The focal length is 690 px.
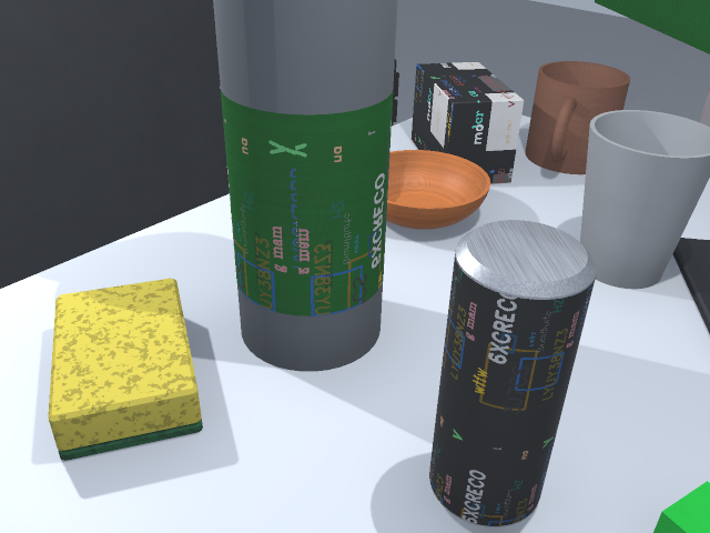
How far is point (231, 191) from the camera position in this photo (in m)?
0.366

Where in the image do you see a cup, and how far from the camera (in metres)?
(642, 191), 0.432 metres

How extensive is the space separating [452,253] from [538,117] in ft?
0.668

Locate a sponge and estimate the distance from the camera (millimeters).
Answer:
[121, 370], 353 millimeters

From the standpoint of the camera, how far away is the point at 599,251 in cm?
47.5

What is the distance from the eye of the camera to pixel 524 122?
0.749m

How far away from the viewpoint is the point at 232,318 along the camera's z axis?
44.1 cm

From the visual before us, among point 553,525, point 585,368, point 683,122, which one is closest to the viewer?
point 553,525

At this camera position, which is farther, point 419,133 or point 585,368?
point 419,133

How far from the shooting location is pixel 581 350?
1.383 ft

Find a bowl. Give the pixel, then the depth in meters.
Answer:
(433, 188), 0.589 meters

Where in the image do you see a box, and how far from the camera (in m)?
(467, 116), 0.576 m

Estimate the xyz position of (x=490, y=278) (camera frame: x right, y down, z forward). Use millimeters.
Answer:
(49, 4, 246)

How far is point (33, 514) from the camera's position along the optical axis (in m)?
0.314

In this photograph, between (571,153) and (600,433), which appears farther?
(571,153)

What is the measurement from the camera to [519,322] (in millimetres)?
247

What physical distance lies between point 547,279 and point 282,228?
15.2 cm

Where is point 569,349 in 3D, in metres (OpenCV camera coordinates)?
(0.082, 0.031, 0.261)

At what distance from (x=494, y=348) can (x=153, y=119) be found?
65.8cm

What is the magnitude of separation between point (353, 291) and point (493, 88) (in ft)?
1.001

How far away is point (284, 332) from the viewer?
1.269 ft
